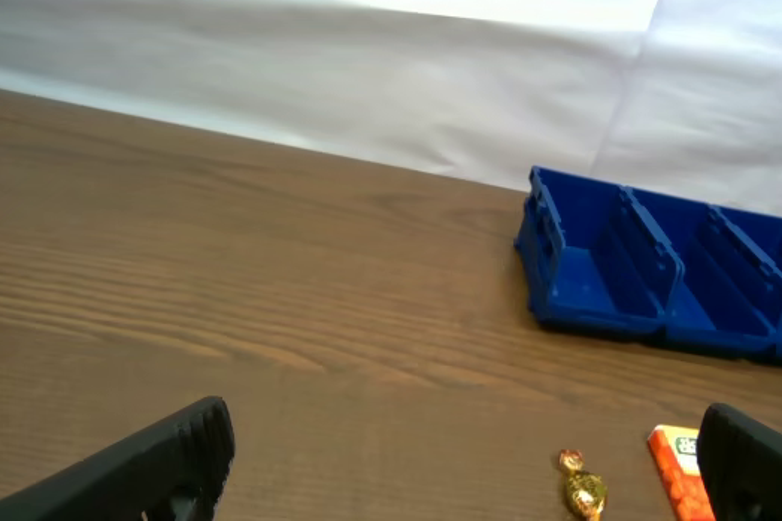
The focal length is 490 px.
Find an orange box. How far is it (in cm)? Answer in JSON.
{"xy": [672, 441], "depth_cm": 30.3}
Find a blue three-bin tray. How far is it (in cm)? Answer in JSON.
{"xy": [706, 275], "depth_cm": 46.8}
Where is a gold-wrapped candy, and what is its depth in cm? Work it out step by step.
Pixel: (587, 491)
Edges: (565, 487), (602, 481)
Span in pixels = √((602 - 565)² + (487 - 481)²) = 37 px
Physical span ≈ 2.2 cm
Depth = focal length × physical span / span in pixels = 490 × 2.2 / 37 = 29.1 cm
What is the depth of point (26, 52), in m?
0.517
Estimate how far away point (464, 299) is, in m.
0.406
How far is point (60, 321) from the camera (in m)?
0.294
